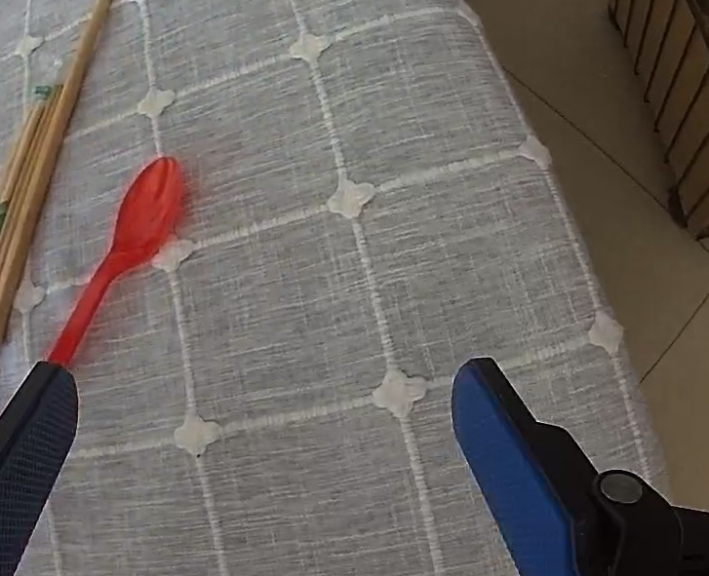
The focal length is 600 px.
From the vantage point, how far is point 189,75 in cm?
24.0

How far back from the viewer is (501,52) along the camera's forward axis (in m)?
0.552

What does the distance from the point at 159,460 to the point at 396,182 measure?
0.433ft

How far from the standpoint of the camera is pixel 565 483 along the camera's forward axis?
0.264ft

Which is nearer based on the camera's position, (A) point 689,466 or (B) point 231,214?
(B) point 231,214

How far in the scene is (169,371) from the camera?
21.3cm

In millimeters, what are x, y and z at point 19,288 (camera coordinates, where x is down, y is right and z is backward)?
(3, -144, -232)

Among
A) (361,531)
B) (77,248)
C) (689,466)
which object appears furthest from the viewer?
(689,466)

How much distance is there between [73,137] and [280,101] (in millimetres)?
99

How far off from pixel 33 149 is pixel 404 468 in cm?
21.0

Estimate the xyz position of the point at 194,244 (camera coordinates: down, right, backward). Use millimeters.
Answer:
(-16, -60, -222)

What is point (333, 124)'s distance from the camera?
0.222 metres

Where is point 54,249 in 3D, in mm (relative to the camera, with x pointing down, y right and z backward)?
(-14, -127, -234)

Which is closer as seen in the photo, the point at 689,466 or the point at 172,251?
the point at 172,251

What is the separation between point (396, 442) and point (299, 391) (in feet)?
0.122

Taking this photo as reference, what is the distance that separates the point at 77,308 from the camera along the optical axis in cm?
21.6

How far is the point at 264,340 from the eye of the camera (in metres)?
0.208

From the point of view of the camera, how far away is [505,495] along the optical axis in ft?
0.301

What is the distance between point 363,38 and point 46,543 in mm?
242

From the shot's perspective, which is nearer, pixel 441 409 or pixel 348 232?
pixel 441 409

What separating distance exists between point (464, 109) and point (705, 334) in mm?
404

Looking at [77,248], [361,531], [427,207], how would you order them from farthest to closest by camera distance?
[77,248] > [427,207] > [361,531]

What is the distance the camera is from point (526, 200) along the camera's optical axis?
0.204 m
